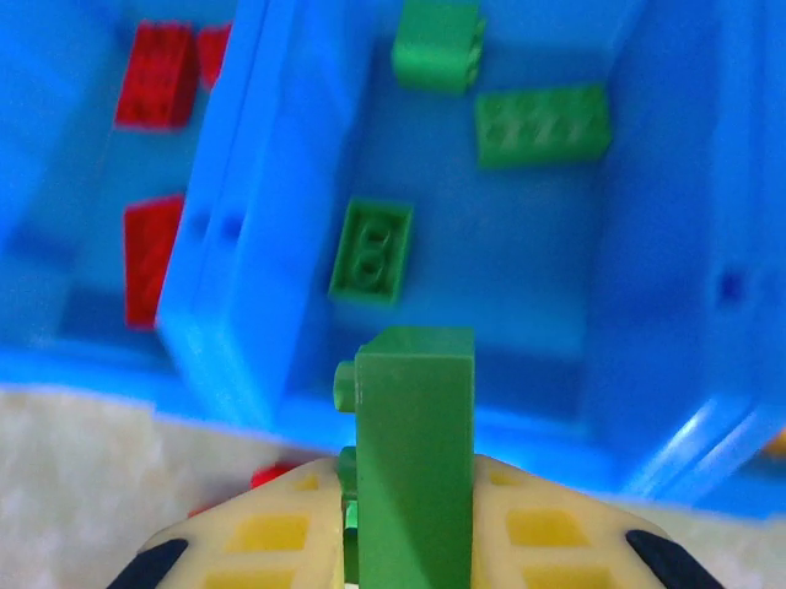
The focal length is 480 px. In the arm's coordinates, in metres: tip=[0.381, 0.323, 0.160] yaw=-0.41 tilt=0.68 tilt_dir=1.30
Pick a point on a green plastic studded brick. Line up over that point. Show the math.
Green plastic studded brick: pixel (555, 125)
Going straight down, the gripper lands at: (405, 482)
Offset right in the image ≈ 0.064 m
Offset up in the image ≈ 0.148 m
Image right, in the arm's axes = (cos(yaw), sin(yaw)) = (cos(-0.41), sin(-0.41)) = (0.917, -0.399)
Image up, in the arm's axes = (-sin(yaw), cos(yaw)) = (0.399, 0.917)
Move = offset right * image right + offset up * image up = 0.064 * (0.917, -0.399) + 0.148 * (0.399, 0.917) = (0.118, 0.110) m
Goal = tip + move = (0.381, 0.323) + (0.118, 0.110) = (0.499, 0.433) m
Length of the move = sqrt(0.118^2 + 0.110^2) = 0.161 m
Lined up already (within 0.02 m)? 0.161 >= 0.02, so no
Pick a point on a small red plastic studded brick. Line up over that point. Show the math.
Small red plastic studded brick: pixel (162, 74)
Going straight down, the gripper lands at: (405, 482)
Offset right in the image ≈ -0.143 m
Offset up in the image ≈ 0.197 m
Image right, in the arm's axes = (cos(yaw), sin(yaw)) = (cos(-0.41), sin(-0.41)) = (0.917, -0.399)
Image up, in the arm's axes = (-sin(yaw), cos(yaw)) = (0.399, 0.917)
Move = offset right * image right + offset up * image up = -0.143 * (0.917, -0.399) + 0.197 * (0.399, 0.917) = (-0.053, 0.238) m
Goal = tip + move = (0.381, 0.323) + (-0.053, 0.238) = (0.328, 0.561) m
Length of the move = sqrt((-0.053)^2 + 0.238^2) = 0.244 m
Lined up already (within 0.02 m)? 0.244 >= 0.02, so no
